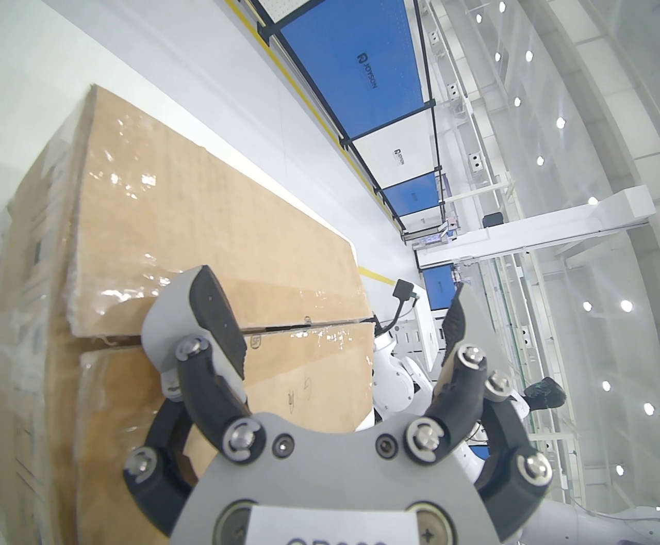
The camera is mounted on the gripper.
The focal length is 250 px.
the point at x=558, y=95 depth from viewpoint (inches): 169
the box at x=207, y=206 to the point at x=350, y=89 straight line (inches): 113
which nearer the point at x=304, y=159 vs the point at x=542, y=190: point at x=304, y=159
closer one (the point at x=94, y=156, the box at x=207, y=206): point at x=94, y=156
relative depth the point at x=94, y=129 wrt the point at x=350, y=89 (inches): -90
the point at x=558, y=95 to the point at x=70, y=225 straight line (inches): 273
